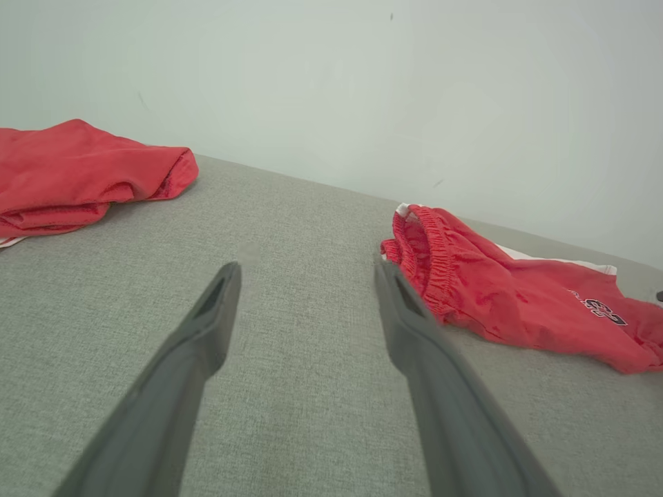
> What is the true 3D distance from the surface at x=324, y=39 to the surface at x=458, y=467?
645 mm
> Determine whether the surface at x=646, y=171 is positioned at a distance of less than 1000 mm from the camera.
yes
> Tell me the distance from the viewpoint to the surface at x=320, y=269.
316 mm
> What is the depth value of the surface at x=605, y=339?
301 mm
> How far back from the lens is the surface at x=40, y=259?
246 mm
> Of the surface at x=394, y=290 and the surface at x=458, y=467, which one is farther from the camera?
the surface at x=394, y=290
